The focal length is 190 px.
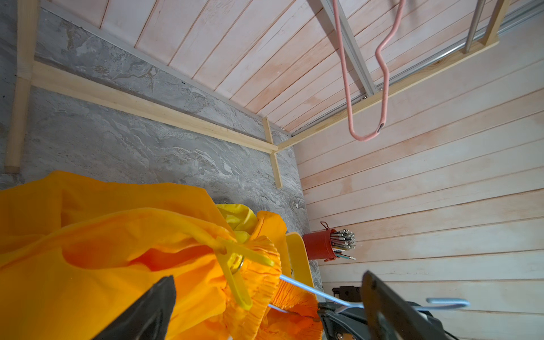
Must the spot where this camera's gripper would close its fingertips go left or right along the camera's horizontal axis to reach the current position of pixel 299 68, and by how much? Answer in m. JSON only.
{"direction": "right", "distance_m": 0.102}

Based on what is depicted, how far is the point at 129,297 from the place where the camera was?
0.169 meters

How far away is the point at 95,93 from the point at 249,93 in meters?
0.428

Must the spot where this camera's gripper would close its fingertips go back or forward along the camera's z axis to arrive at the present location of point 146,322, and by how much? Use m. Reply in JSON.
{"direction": "back", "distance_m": 0.023}

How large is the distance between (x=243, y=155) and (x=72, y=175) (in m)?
0.390

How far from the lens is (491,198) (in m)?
0.557

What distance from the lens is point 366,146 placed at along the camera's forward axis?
2.537ft

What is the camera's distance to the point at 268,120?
0.738m

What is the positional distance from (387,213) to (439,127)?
322mm

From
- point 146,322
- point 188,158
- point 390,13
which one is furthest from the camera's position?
point 390,13

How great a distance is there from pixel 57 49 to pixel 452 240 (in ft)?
3.447

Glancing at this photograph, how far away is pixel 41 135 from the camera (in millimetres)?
276

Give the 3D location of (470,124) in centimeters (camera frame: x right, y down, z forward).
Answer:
(64.0, -14.6, 60.0)

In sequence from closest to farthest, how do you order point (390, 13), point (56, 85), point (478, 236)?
point (56, 85) → point (390, 13) → point (478, 236)

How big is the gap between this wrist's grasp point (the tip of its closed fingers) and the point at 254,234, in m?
0.251

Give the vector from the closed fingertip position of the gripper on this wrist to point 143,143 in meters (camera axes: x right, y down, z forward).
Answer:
(-0.247, -0.107, 0.286)

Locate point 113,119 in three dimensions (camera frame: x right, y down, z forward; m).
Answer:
(-0.285, -0.095, 0.353)

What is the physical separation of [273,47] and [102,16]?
0.371 m

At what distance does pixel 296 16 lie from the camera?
459 mm

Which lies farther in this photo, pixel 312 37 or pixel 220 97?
pixel 220 97

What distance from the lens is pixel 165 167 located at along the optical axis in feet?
1.319

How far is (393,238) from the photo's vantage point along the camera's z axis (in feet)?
2.260

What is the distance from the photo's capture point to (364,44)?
0.572 m

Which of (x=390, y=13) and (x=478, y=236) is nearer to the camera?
(x=390, y=13)

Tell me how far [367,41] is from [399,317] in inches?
27.32

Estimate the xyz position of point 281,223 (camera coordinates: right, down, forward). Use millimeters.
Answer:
(30, 101, 415)

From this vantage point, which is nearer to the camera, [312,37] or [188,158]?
[188,158]
